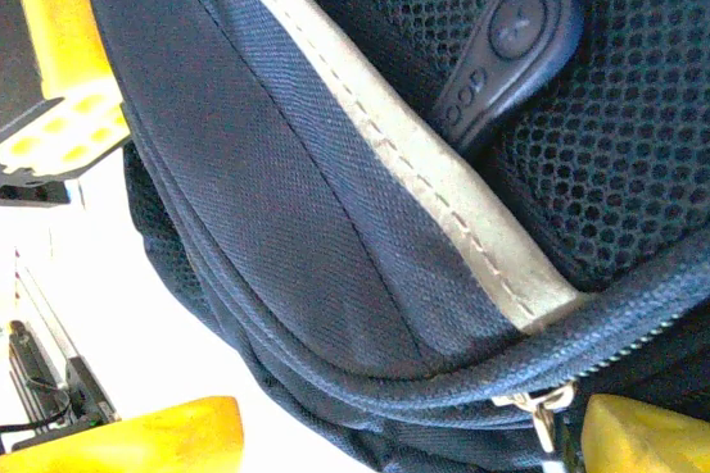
From the wrist cam's viewpoint, getting the tool on the bag at (622, 248) means going up.
Laterally, the bag at (622, 248) lies away from the gripper tips by 1.1 in to the right.
